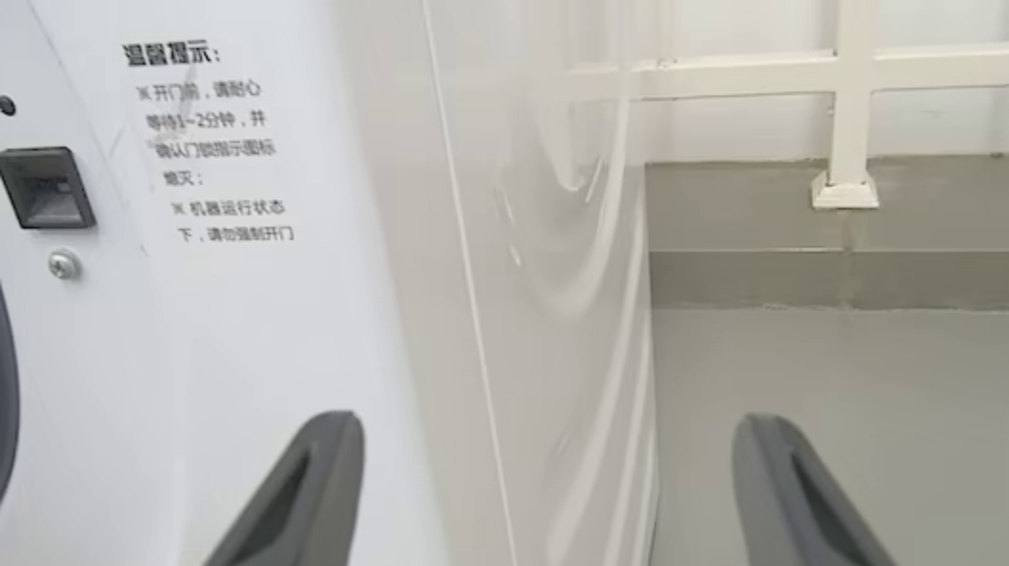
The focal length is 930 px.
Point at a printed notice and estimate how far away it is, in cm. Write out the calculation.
Pixel: (216, 140)
Edge pixels: (189, 40), (249, 247)
Span in pixels = sqrt((249 - 189)^2 + (247 - 40)^2) = 216 px
True span ≈ 4.6 cm
Depth = focal length * true span / span in pixels = 930 * 4.6 / 216 = 19.8 cm
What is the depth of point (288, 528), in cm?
8.7
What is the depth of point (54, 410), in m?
0.290
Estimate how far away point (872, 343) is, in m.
1.013
